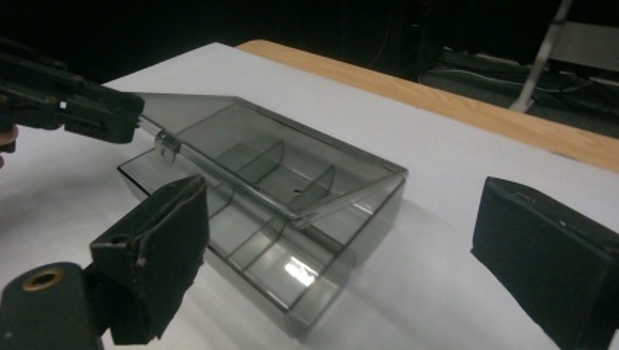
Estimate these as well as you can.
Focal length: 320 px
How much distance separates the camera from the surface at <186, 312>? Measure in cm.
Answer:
around 20.0 centimetres
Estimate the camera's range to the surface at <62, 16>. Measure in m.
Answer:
around 0.615 metres
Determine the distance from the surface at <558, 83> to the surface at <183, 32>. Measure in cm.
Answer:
around 178.9 centimetres
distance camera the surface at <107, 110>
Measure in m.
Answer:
around 0.210 metres
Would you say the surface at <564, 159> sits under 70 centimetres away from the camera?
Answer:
yes
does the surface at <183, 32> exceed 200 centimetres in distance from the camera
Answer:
no
